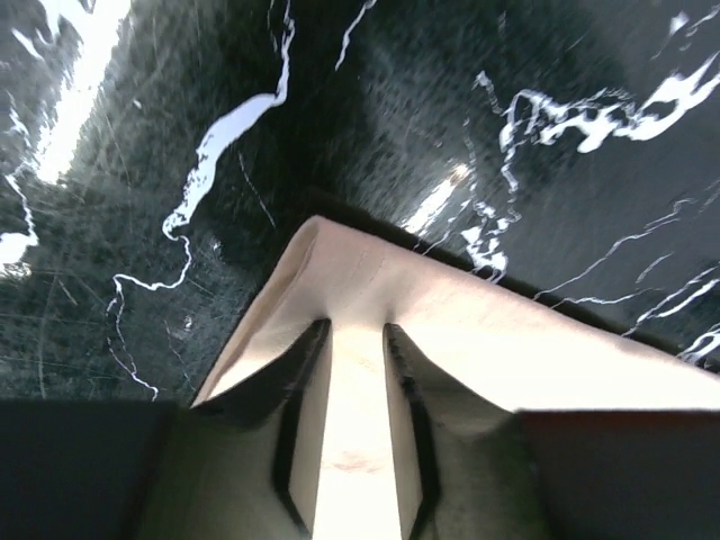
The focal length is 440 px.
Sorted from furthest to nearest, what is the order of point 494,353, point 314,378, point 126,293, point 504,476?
point 494,353 > point 126,293 > point 314,378 > point 504,476

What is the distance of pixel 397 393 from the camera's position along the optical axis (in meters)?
0.098

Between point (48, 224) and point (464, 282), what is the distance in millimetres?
124

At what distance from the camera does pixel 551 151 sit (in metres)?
0.128

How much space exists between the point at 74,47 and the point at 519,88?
103 millimetres

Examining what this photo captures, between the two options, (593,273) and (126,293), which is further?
(593,273)

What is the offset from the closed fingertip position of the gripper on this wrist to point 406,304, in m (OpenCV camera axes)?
(0.018, -0.009, 0.004)

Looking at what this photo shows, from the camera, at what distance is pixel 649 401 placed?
243 mm

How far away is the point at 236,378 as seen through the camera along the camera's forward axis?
6.28 inches

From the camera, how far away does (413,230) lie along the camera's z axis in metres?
0.136

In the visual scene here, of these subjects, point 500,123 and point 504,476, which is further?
point 500,123

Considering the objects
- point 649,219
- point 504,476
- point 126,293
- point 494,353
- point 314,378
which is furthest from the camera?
point 494,353

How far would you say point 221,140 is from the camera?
10.7 centimetres

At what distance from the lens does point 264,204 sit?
120 mm

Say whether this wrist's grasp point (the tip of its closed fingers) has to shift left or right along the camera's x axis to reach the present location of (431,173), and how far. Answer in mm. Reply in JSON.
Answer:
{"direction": "right", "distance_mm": 22}

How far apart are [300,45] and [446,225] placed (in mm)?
67

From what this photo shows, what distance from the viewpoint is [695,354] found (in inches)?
8.85

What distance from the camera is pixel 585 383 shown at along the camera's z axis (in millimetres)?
216

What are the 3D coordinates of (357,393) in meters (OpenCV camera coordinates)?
(-0.002, 0.049, 0.182)

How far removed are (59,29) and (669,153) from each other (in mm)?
167

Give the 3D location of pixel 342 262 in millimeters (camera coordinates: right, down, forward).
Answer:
(-6, -4, 136)

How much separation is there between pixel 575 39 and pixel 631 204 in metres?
0.065

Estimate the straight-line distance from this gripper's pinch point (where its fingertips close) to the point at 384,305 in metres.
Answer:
0.013

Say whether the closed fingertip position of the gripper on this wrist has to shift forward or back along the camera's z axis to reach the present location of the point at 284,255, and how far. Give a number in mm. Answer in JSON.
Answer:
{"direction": "back", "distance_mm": 18}

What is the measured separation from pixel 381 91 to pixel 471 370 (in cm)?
12.5

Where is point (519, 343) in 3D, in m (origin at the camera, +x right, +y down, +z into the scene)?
(0.066, 0.029, 0.182)

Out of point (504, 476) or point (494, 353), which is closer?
point (504, 476)
